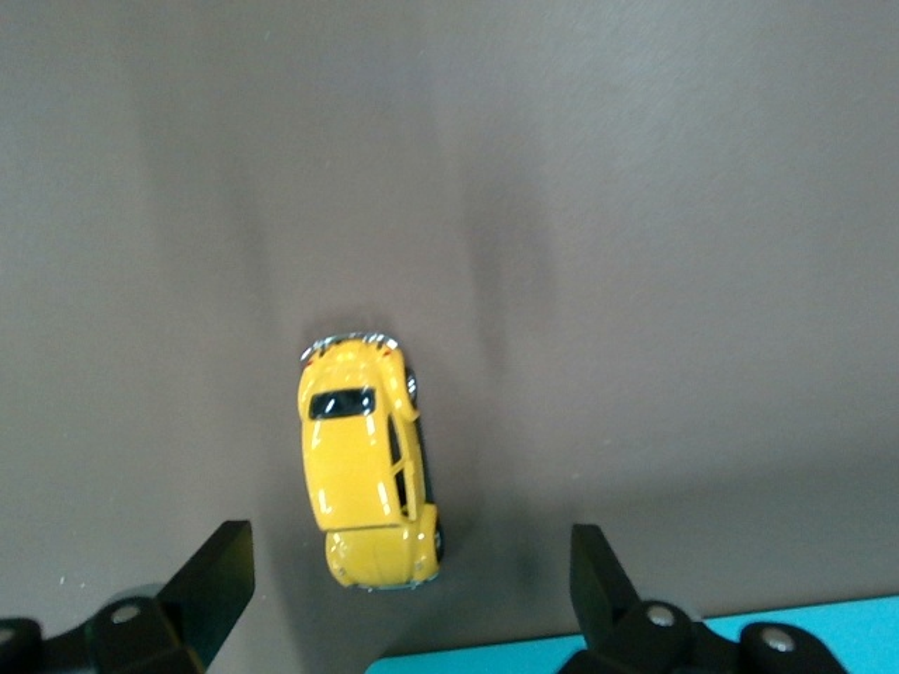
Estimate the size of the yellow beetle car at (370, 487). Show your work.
Physical span ≈ 10.6 cm
Edges: (344, 334), (387, 587)
Apparent span = sqrt((387 - 344)^2 + (587 - 334)^2) = 257 px
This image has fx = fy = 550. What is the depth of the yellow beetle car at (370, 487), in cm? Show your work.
Distance from the camera = focal length * physical span / apparent span = 550 * 10.6 / 257 = 22.7 cm
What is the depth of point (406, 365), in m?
0.234
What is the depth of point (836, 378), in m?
0.219
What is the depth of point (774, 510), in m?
0.229
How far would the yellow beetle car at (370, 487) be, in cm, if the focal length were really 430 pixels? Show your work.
Distance from the camera = focal length * physical span / apparent span = 430 * 10.6 / 257 = 17.7 cm
